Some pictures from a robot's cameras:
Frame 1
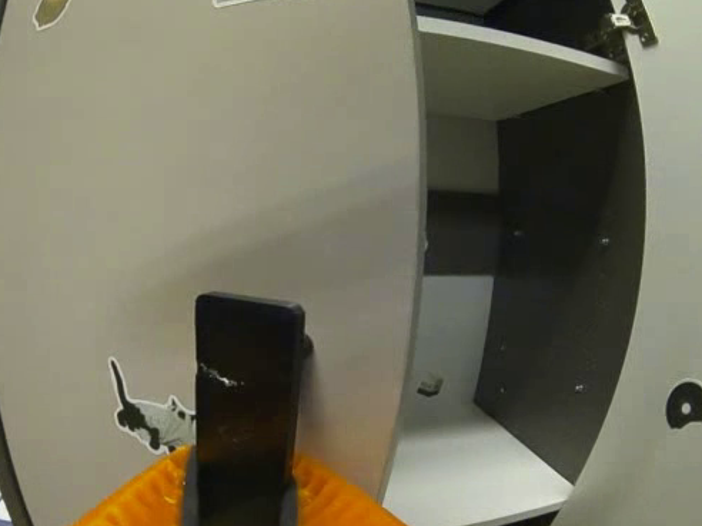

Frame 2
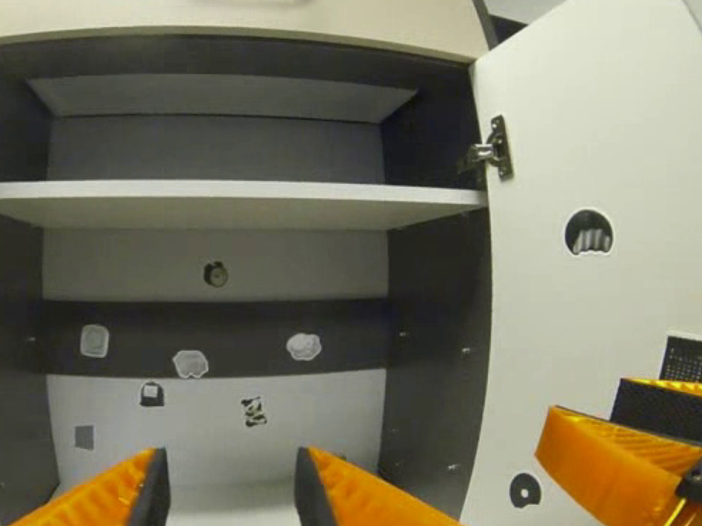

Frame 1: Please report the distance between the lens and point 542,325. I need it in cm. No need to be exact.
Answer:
~48 centimeters
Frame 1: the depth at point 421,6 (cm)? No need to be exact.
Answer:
~51 centimeters
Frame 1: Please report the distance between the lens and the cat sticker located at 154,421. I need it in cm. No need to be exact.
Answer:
~16 centimeters
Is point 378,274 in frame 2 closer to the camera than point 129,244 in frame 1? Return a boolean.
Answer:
False
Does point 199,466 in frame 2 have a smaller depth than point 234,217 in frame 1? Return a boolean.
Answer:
False
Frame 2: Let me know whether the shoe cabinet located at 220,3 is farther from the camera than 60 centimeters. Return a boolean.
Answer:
False
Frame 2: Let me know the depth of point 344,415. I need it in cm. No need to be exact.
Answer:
~64 centimeters
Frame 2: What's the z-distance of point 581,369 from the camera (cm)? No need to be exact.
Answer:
~30 centimeters
